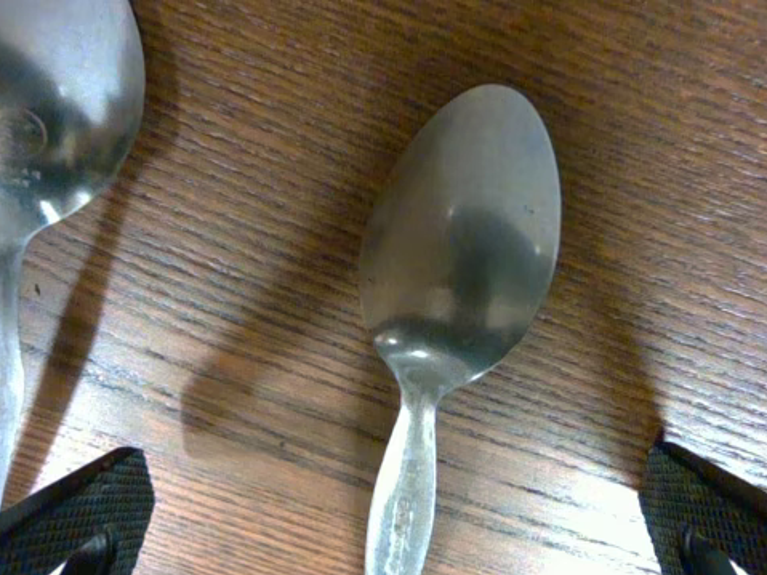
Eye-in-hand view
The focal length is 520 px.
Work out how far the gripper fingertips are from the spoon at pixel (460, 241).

5 cm.

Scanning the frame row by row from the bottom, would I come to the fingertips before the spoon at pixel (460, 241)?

Yes.

